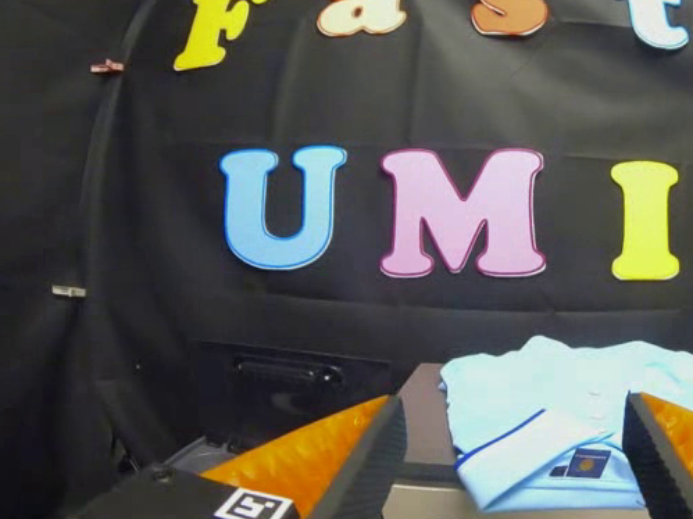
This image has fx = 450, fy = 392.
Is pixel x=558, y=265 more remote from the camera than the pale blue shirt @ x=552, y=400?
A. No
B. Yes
B
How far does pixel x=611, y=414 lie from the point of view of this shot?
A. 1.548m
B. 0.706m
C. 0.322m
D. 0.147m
C
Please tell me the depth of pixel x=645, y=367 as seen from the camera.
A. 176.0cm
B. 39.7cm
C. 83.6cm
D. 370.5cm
B
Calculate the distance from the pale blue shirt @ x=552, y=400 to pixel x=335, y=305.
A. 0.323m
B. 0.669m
B
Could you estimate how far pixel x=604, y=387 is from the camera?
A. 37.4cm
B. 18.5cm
A
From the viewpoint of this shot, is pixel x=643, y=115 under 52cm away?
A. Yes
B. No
B
